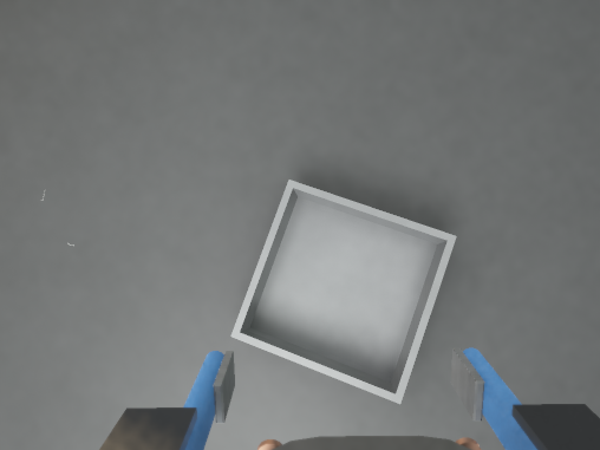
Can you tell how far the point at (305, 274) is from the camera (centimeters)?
Looks like 36.5cm.
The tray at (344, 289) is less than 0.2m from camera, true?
no
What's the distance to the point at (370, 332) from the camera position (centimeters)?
I'd say 35.4cm.
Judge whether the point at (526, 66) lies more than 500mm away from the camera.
no
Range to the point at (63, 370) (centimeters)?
I'd say 37.9cm.
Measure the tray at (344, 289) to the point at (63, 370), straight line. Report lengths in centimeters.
The distance is about 25.1cm.
